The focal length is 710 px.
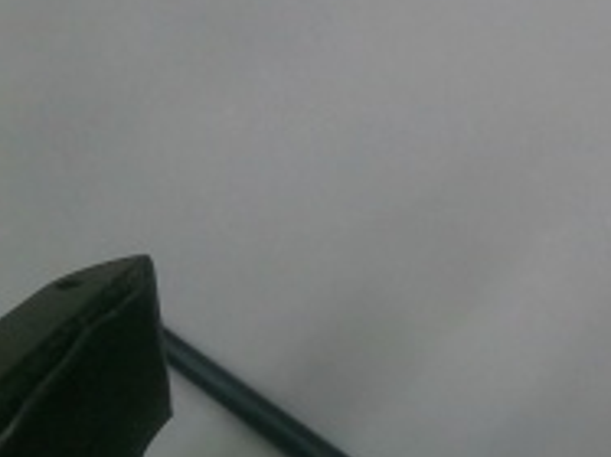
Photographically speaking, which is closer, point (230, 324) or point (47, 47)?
point (230, 324)

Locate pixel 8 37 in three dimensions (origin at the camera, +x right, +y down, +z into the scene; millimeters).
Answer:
(-67, -44, 177)

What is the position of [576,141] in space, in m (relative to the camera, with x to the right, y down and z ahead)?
(0.072, -0.023, 0.179)

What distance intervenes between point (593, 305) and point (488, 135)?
0.050m

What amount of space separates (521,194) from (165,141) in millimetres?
86

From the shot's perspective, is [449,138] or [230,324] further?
[449,138]

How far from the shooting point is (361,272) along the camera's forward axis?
0.530 feet

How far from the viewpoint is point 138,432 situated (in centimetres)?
9.0

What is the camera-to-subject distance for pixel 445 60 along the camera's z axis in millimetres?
185

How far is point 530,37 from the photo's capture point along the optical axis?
190 millimetres

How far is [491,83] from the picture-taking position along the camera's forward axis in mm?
184

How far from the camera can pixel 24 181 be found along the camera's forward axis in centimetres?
16.4

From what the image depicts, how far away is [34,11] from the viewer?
0.591 feet

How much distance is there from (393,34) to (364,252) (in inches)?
2.46

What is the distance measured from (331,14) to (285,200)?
0.055 meters

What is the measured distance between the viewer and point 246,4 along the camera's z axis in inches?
7.33

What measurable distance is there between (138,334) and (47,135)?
3.71 inches

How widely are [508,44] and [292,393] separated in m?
0.110

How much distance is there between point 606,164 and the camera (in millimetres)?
177

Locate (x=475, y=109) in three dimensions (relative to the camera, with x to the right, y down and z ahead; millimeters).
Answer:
(44, -31, 180)

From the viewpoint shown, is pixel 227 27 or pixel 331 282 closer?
pixel 331 282
